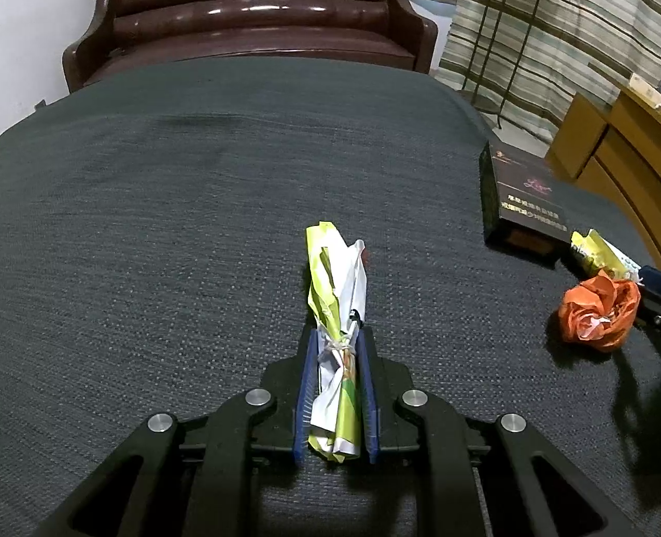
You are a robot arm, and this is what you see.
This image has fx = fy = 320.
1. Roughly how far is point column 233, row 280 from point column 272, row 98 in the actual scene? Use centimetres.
23.1cm.
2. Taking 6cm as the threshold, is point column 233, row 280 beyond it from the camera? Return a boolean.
True
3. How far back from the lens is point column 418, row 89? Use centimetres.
36.0cm.
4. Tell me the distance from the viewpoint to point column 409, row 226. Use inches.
6.9in.
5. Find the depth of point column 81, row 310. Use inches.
4.8in.
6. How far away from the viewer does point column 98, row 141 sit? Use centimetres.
20.2cm.
